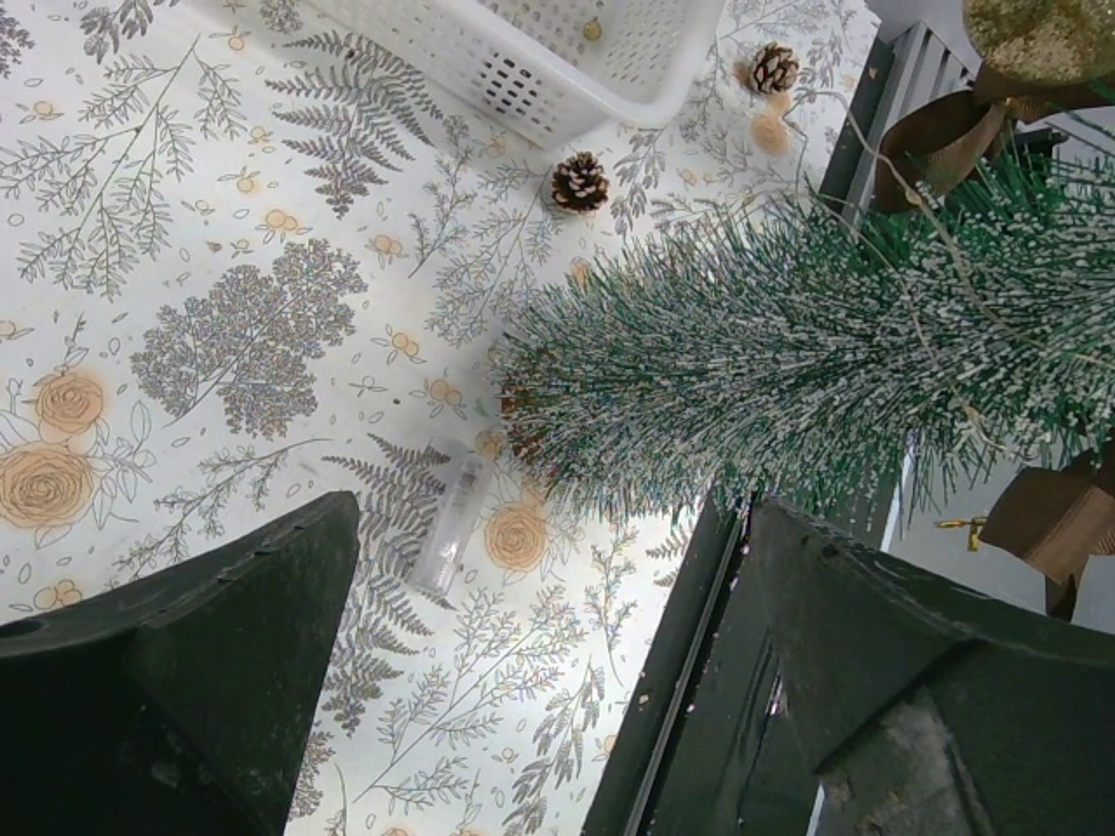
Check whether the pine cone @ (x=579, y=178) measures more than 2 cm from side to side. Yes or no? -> yes
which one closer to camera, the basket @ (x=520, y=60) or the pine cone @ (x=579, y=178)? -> In the comparison between the basket @ (x=520, y=60) and the pine cone @ (x=579, y=178), the closer to the camera is the basket.
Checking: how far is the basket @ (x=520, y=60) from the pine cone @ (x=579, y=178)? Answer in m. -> The direct distance between the basket @ (x=520, y=60) and the pine cone @ (x=579, y=178) works out to 0.099 m.
